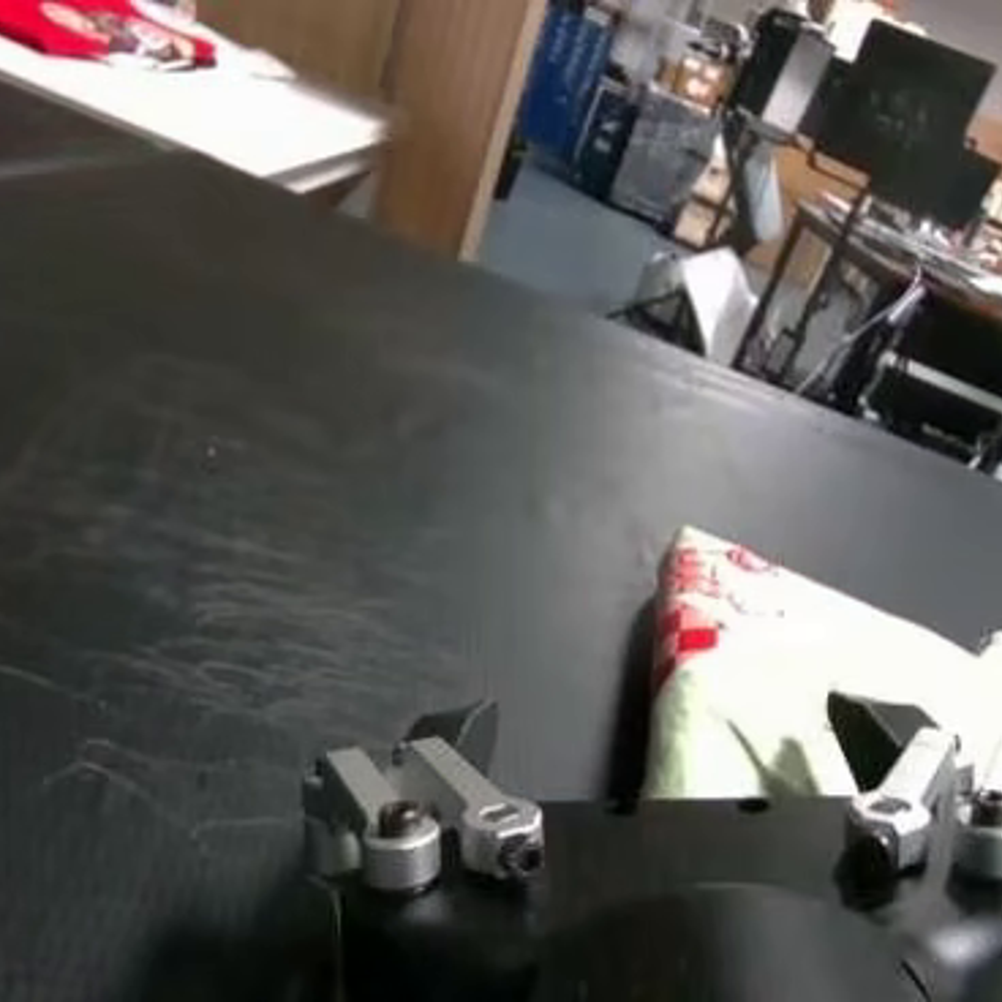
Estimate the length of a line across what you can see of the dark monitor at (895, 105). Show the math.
Actual span ≈ 31.5 cm
Edge pixels: (845, 81), (962, 139)
Span in pixels = √((962 − 845)² + (139 − 81)²) = 131 px
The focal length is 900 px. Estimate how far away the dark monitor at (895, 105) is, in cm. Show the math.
Distance from the camera = focal length × actual span / span in pixels = 900 × 31.5 / 131 = 216.4 cm
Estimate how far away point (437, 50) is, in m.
1.12
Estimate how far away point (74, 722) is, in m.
0.18
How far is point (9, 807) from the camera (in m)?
0.16
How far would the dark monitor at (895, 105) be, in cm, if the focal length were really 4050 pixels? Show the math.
Distance from the camera = focal length × actual span / span in pixels = 4050 × 31.5 / 131 = 973.9 cm
